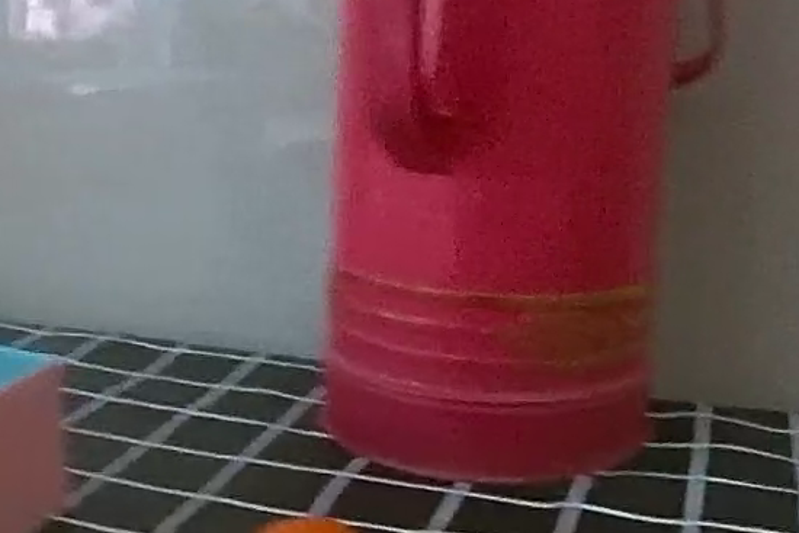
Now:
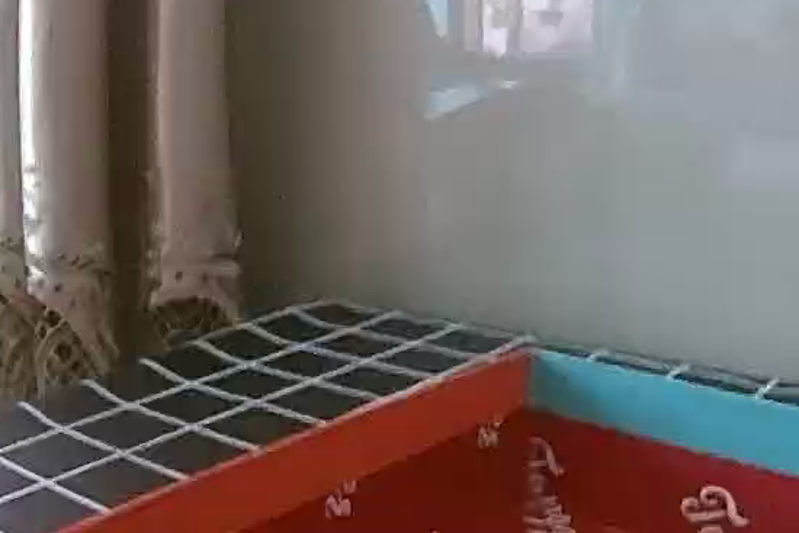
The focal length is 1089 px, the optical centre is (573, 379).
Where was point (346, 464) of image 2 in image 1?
out of view
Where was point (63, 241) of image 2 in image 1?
out of view
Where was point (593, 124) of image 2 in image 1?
out of view
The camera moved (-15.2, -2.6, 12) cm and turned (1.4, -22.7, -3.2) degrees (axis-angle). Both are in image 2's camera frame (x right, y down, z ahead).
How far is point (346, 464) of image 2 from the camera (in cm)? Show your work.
Same point in image 1: out of view, so can't triangulate
Estimated depth ≈ 30.4 cm
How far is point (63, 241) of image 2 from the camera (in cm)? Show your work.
Same point in image 1: out of view, so can't triangulate
Estimated depth ≈ 60.7 cm
